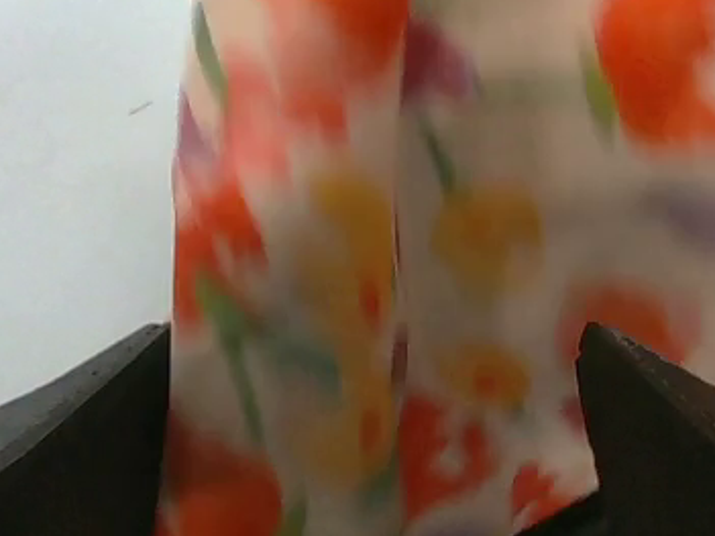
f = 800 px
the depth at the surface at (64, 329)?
It's 31.9 cm away.

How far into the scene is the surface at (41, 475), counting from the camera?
Somewhere near 9.3 cm.

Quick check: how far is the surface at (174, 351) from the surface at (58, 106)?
approx 24.1 cm

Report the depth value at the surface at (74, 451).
Roughly 10.3 cm.

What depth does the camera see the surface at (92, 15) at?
The camera is 34.5 cm from the surface at (92, 15).

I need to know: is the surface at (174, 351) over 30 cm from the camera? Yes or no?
No

